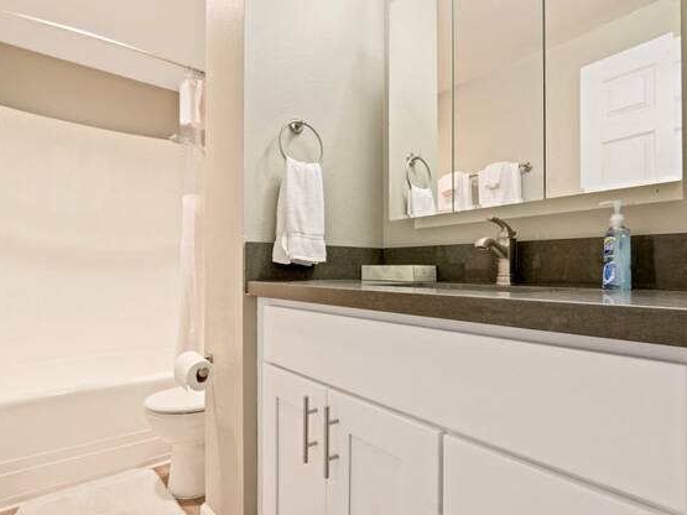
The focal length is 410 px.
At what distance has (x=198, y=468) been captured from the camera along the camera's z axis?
1785mm

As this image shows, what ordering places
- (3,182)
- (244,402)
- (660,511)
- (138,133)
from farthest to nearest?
(138,133), (3,182), (244,402), (660,511)

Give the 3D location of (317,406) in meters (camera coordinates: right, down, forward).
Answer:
(-0.06, 0.37, 1.03)

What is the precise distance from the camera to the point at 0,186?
2442 mm

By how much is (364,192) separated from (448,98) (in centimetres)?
46

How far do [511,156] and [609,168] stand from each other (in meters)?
0.27

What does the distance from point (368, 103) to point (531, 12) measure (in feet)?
2.12

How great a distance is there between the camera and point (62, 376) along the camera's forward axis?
2608 millimetres

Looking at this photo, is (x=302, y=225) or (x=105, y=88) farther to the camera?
(x=105, y=88)

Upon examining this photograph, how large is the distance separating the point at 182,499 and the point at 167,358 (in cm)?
142

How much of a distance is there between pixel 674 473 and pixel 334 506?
72 centimetres

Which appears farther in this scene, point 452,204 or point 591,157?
point 452,204

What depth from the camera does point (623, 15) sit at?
104 centimetres

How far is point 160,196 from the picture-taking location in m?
3.07

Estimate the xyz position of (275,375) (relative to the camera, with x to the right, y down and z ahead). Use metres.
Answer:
(-0.20, 0.35, 1.22)

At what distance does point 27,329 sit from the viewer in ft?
8.26

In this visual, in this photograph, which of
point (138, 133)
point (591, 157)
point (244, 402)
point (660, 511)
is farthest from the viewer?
point (138, 133)

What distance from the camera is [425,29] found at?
5.00ft

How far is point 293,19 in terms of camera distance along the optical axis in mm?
1454

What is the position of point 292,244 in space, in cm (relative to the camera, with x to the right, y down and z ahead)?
(-17, -4, 135)

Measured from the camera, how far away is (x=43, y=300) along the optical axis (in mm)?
2580

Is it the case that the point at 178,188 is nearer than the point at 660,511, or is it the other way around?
the point at 660,511

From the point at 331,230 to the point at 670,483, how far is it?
1.22m
